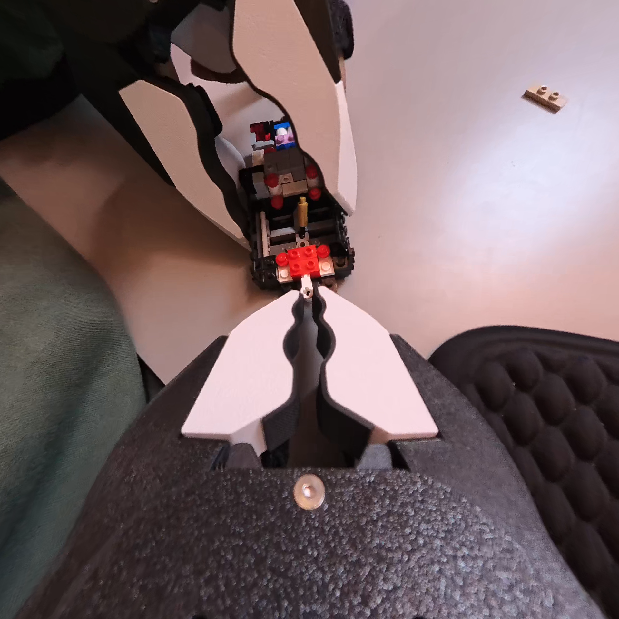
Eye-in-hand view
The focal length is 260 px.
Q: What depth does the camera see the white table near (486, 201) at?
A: 157mm
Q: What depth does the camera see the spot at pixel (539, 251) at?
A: 145mm
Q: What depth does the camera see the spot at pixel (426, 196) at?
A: 163mm
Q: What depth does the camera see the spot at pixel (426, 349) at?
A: 141mm
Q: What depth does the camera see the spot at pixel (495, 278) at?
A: 145mm
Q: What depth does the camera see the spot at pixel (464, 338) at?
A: 131mm
